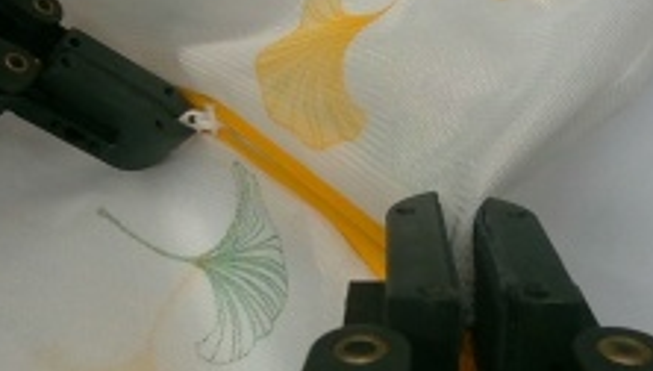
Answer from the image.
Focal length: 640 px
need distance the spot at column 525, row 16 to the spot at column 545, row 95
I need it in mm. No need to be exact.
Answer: 42 mm
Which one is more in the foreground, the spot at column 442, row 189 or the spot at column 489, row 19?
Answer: the spot at column 442, row 189
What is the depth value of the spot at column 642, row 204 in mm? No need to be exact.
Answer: 168 mm
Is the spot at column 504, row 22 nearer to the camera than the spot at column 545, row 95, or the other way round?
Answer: the spot at column 545, row 95
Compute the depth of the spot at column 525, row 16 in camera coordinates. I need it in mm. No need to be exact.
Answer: 171 mm
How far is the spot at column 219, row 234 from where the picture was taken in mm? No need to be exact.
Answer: 185 mm
